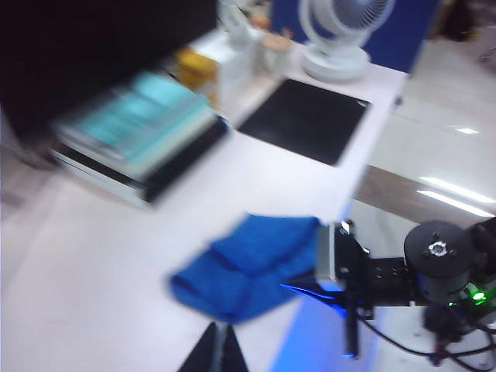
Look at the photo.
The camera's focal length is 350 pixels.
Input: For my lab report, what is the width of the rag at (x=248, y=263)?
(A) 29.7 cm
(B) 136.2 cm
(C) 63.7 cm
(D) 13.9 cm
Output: D
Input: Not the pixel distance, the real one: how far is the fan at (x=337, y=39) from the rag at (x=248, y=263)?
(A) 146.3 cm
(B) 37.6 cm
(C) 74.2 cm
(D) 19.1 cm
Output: C
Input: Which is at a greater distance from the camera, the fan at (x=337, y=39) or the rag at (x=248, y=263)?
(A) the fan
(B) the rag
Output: A
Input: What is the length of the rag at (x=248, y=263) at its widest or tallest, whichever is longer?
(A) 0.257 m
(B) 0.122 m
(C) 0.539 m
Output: A
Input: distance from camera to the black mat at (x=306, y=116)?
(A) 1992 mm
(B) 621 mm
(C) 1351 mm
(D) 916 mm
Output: D
